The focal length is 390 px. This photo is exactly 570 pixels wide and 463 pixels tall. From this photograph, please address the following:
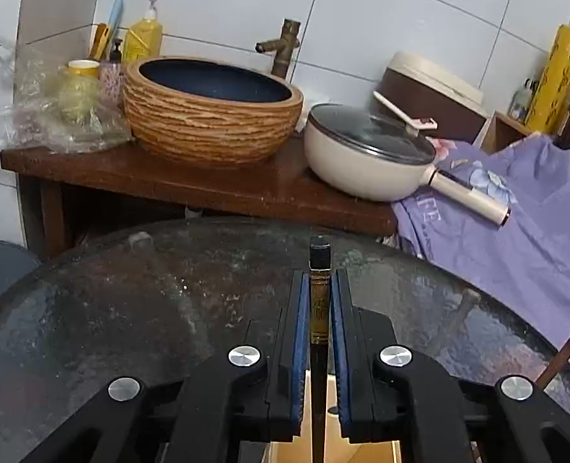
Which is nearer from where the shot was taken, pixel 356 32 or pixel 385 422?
pixel 385 422

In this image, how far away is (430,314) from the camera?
52.8cm

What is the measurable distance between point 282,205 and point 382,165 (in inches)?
7.81

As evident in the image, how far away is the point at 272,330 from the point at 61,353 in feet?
1.126

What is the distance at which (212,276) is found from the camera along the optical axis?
0.501 metres

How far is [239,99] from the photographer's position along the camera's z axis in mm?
909

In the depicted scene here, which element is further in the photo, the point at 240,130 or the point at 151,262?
the point at 240,130

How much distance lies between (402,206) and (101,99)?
65.7 cm

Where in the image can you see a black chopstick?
[319,363]

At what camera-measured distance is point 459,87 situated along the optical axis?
2.872 ft

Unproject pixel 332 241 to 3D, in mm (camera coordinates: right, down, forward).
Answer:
(77, 17, 636)

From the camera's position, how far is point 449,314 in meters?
0.534

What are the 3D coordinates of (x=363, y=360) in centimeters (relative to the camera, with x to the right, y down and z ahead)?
(1.8, 3.0, 8.7)

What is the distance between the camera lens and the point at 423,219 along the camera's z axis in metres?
0.769

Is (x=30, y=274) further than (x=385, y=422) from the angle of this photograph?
Yes

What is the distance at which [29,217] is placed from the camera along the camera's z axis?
0.758 meters

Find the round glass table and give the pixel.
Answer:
(100, 325)

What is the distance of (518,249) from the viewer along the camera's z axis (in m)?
0.692

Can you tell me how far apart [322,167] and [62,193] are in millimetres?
523
